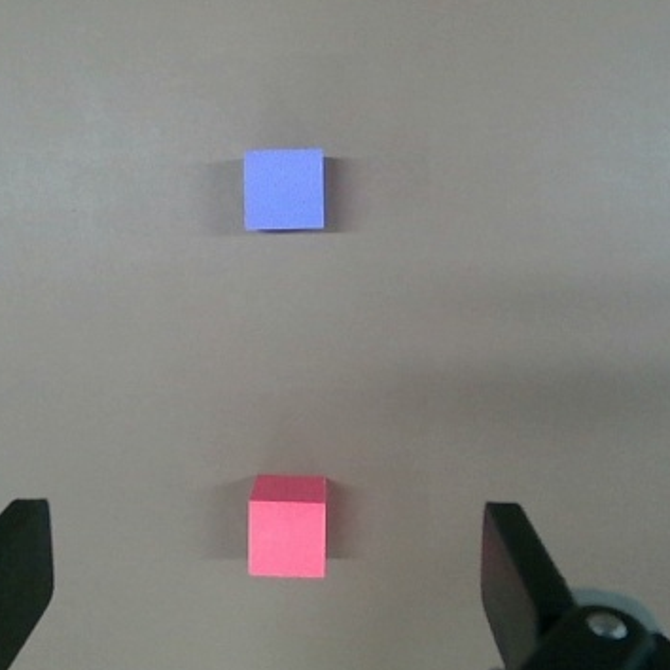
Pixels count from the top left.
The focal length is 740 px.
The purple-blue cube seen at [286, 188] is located forty-one centimetres from the end effector's fingertips.
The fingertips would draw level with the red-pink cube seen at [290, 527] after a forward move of forty centimetres.
